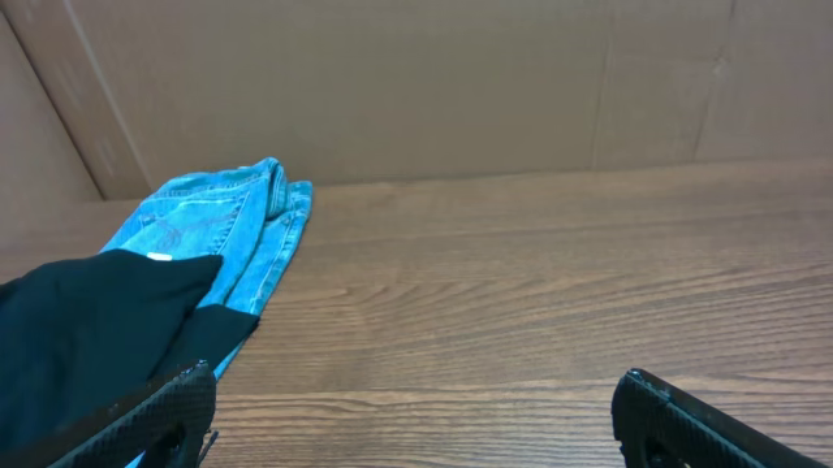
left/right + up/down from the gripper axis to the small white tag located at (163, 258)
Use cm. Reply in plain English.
The sideways and vertical offset from the gripper's axis to the small white tag located at (163, 258) is 26.0 cm left and 13.8 cm down.
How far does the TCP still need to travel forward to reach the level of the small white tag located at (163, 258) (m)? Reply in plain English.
The small white tag located at (163, 258) lies ahead of the gripper tips, along the gripper axis, by 0.304 m.
